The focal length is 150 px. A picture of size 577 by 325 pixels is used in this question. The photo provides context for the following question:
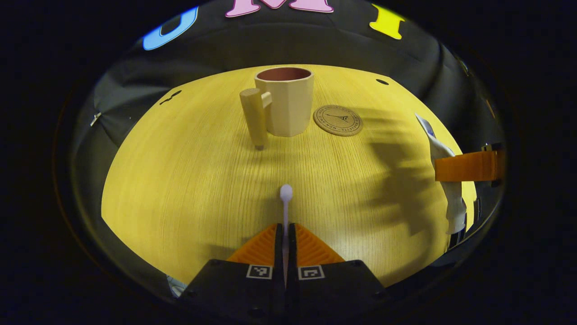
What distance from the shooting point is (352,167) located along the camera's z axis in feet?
0.578

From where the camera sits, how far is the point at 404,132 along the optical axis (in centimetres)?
21.7

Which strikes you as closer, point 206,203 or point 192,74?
point 206,203

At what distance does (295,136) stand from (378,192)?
0.148m

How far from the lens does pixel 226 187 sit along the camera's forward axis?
17.0 cm

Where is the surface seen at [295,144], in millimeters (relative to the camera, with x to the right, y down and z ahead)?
(12, -34, 201)

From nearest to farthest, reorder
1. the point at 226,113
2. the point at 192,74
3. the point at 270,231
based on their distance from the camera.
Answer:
the point at 270,231 → the point at 226,113 → the point at 192,74

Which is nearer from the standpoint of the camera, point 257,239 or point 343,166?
point 257,239

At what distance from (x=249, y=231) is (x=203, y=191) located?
0.088 meters

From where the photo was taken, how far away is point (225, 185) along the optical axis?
0.562 feet

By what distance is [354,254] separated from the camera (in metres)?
0.117

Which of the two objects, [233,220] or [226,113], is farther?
[226,113]

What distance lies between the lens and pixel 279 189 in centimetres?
16.6

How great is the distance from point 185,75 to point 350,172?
29.80 inches

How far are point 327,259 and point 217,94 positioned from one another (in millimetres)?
435

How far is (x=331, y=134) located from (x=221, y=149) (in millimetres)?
171

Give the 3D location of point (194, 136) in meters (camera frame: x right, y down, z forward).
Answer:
(-0.173, -0.062, 0.224)

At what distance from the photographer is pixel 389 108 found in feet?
0.864

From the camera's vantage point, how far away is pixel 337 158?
0.608ft

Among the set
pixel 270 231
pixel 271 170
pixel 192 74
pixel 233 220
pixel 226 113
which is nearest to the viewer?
pixel 270 231

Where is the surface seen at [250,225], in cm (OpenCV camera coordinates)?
(-4.1, 7.4, 14.4)

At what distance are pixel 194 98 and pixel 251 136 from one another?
328 millimetres

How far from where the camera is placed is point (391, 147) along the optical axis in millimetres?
195
